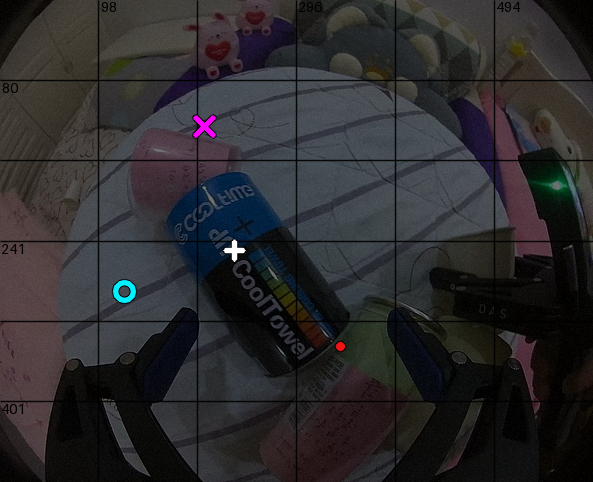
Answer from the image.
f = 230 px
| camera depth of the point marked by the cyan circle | 5.8 inches |
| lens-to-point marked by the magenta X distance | 7.4 inches |
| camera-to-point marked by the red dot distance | 4.9 inches |
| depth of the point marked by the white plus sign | 4.2 inches |
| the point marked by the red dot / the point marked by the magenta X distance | 8.5 inches |
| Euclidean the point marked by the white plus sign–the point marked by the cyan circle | 4.8 inches |
